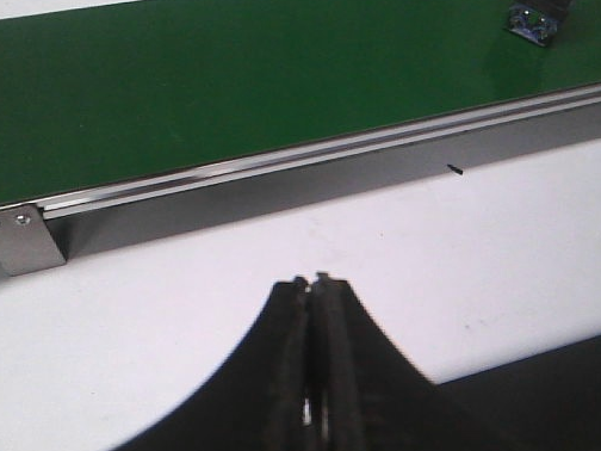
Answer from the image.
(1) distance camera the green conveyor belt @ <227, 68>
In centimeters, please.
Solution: 37.5cm
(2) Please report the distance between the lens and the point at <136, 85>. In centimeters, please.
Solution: 36.3cm
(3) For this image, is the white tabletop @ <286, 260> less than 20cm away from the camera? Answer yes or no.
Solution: no
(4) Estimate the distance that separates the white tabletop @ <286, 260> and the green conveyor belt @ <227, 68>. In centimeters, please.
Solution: 13.1cm
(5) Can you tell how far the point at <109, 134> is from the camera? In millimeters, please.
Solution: 342mm
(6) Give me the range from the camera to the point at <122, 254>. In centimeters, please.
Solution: 38.0cm
